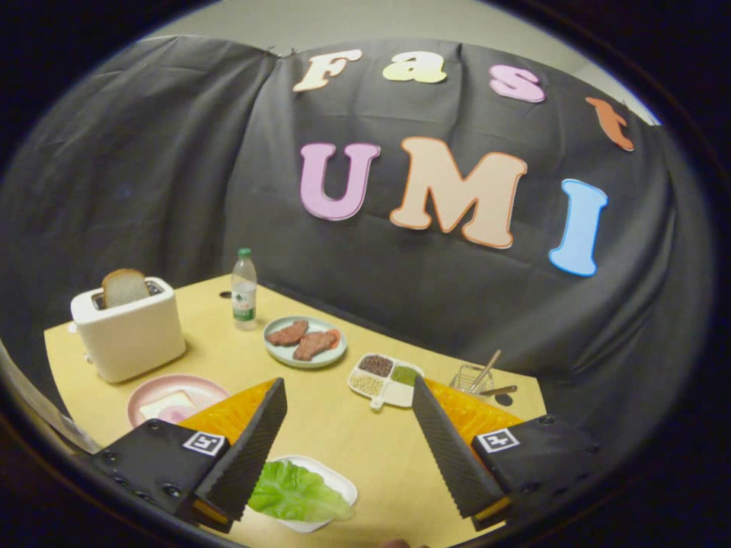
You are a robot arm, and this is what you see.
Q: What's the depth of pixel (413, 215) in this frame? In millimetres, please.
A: It's 700 mm away.
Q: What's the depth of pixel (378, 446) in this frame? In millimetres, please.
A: It's 337 mm away.
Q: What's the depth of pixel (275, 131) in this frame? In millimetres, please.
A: It's 817 mm away.
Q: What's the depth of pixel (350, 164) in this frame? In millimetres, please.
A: It's 740 mm away.
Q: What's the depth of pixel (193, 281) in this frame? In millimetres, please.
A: It's 897 mm away.
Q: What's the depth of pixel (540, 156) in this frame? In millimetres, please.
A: It's 521 mm away.
